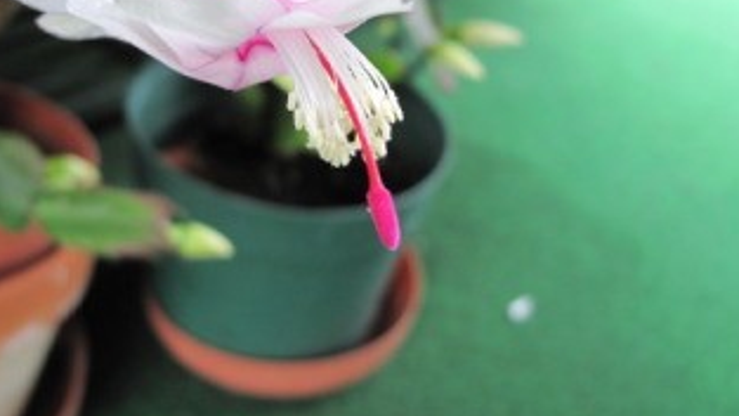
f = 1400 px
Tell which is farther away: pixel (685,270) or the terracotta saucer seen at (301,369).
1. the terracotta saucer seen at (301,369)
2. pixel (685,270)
2.

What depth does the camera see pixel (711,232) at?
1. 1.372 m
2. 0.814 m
2.

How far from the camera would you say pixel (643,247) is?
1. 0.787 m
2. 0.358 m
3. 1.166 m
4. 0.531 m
1.

